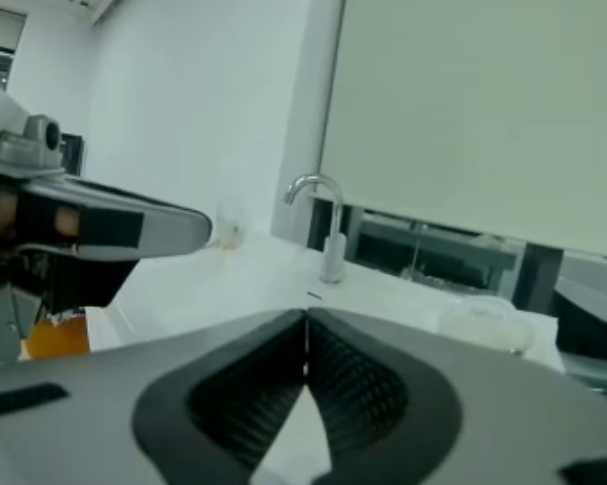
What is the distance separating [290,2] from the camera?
2.277ft

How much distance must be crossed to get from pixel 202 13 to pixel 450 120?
4.132ft

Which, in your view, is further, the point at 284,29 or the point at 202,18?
the point at 202,18

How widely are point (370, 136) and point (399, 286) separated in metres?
0.48

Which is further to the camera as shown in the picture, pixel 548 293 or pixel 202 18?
pixel 202 18

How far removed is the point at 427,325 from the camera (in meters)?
0.53

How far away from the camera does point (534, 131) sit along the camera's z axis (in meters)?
0.53

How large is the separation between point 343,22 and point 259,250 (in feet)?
2.89

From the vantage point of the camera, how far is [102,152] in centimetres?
186.2

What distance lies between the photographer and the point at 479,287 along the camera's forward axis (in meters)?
1.16

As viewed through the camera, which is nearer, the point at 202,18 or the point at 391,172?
the point at 391,172

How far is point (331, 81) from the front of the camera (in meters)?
0.85

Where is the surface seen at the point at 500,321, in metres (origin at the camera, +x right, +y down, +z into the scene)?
(0.328, 0.151, 0.406)

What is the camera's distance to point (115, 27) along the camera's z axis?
69.38 inches

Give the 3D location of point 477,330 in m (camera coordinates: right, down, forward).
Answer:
(0.295, 0.166, 0.428)

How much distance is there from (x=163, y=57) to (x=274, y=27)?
89.0 cm

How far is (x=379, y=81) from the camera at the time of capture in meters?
0.75
